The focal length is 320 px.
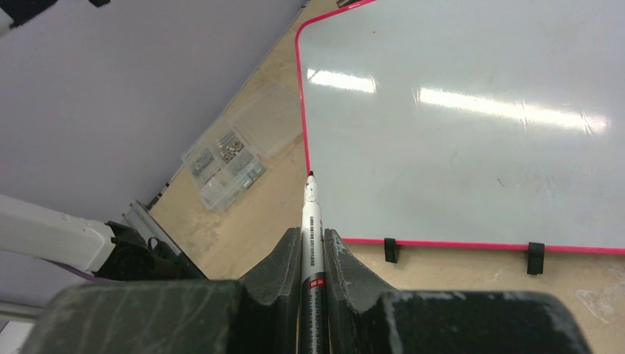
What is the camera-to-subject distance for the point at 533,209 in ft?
1.042

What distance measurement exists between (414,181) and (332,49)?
0.641 feet

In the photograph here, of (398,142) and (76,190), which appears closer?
(398,142)

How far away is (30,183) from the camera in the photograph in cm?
62.1

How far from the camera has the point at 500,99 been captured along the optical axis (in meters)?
0.321

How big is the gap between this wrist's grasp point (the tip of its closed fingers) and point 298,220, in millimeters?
370

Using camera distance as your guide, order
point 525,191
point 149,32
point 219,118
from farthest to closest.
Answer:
point 219,118, point 149,32, point 525,191

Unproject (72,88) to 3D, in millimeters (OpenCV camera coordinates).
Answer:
(-480, -182, 616)

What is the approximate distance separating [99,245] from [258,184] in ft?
0.866

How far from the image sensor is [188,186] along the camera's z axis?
27.91 inches

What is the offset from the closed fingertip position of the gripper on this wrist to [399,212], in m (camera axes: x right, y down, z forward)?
(0.099, 0.011, 0.237)

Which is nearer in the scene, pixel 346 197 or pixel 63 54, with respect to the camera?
pixel 346 197

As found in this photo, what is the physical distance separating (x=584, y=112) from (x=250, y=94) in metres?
0.644

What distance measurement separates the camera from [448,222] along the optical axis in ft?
1.178

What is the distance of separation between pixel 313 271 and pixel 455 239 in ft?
0.945

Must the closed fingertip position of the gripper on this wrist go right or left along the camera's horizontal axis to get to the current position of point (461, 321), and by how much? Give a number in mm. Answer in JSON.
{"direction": "right", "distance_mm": 16}

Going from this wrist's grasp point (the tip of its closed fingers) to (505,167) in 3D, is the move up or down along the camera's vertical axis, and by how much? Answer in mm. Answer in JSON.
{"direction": "up", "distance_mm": 41}

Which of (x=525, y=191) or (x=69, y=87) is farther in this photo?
(x=69, y=87)

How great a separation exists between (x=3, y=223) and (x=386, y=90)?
18.57 inches

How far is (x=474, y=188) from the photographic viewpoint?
0.342 m

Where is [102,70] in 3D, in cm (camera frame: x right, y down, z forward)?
(-43.8, -22.5, 64.0)

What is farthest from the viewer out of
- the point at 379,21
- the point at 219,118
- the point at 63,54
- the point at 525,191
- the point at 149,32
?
the point at 219,118

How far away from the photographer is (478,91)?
33.1cm

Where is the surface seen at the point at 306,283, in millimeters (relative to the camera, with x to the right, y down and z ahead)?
(-4, 36, 113)

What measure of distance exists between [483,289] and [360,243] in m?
0.158

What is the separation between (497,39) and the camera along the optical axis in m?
0.318

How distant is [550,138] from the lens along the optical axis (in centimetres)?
30.3
